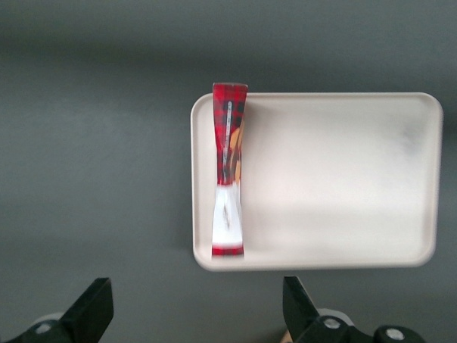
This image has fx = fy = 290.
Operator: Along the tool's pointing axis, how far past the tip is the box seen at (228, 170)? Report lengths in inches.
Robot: 7.6
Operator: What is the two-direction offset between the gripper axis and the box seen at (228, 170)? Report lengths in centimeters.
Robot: right: 2.6 / up: 3.9
